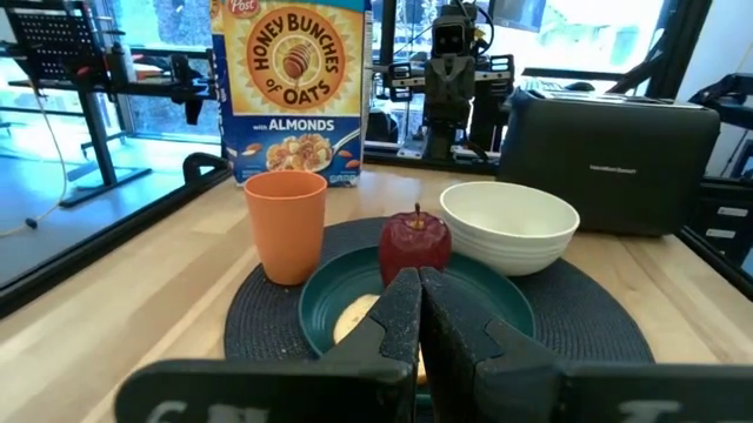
> The cup near (286, 260) is how far from the red fruit near (417, 239)?
1. 13.3 cm 2. 27.8 cm
1.
